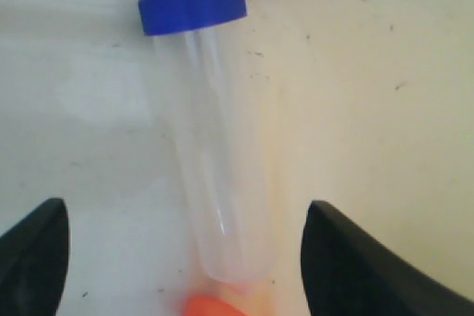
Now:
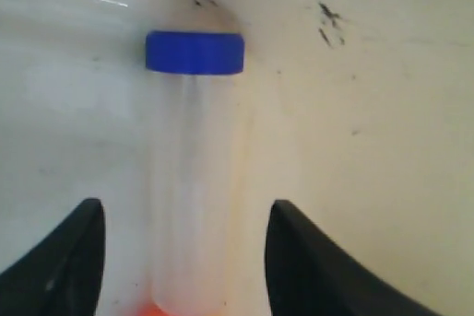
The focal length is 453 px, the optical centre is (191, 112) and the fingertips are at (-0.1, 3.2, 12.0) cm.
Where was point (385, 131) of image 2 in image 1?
[433, 81]
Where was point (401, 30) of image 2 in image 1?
out of view
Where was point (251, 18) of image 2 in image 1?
out of view
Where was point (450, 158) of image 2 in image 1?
out of view
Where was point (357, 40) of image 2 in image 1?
out of view
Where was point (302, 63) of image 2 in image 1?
[333, 22]
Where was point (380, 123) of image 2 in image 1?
[426, 74]
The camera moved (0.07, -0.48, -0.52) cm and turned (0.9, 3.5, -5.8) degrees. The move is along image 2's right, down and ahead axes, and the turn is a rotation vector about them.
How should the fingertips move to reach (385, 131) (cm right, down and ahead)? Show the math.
Same point in image 1: (433, 81)
Lens distortion: small
Without the rotation = (433, 81) rotated by (-0.9, -3.5, 5.8) degrees = (400, 111)
Shift in y = 111 - 131 = -20 px
Pixels from centre = 111 - 112 = -1 px
Depth = (focal length × move down - pixels from centre × move ahead) / shift = (453 × (-0.48) - (-1) × (-0.52)) / (-20) = (-217.44 - 0.52) / (-20) = -217.96 / (-20) = 10.9 cm
Right of the camera = (x - centre x) × depth / focal length = (385 - 191) × 10.9 / 453 = 4.7 cm
Down from the camera = (y - centre y) × depth / focal length = (131 - 112) × 10.9 / 453 = 0.5 cm
Offset = (right, down, depth) - fingertips = (4.7, 0.5, 10.9) - (-0.1, 3.2, 12.0) = (4.8, -2.7, -1.1) cm
Is that point where the fingertips would close? no
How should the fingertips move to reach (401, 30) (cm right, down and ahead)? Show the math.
Same point in image 1: out of view, so can't triangulate
Depth by eye ≈ 10.1 cm
Right of the camera = (x - centre x) × depth / focal length = (401 - 191) × 10.1 / 453 = 4.7 cm
Down from the camera = (y - centre y) × depth / focal length = (30 - 112) × 10.1 / 453 = -1.8 cm
Offset = (right, down, depth) - fingertips = (4.7, -1.8, 10.1) - (-0.1, 3.2, 12.0) = (4.8, -5.0, -1.9) cm
Is that point where the fingertips would close? no
